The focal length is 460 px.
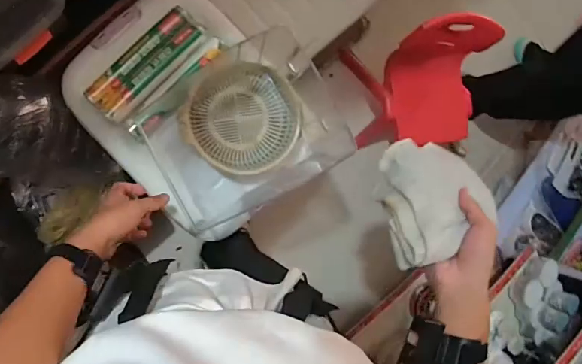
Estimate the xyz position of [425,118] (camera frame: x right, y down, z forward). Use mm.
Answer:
(412, -187, 1345)

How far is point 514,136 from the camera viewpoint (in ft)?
5.25

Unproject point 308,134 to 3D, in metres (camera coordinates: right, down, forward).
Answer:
(0.034, -0.089, 0.868)

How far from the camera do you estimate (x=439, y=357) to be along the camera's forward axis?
17.35 inches

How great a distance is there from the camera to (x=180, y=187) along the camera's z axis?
878 millimetres

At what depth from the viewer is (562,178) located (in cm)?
139.5

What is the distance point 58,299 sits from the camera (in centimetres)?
42.4

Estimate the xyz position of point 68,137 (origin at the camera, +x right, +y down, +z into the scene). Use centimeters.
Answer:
(-43.8, -9.2, 83.9)

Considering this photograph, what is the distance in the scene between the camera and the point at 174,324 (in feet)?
1.20

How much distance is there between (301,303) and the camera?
1.620ft

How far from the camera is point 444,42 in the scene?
1137 millimetres

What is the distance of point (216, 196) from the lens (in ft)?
2.80
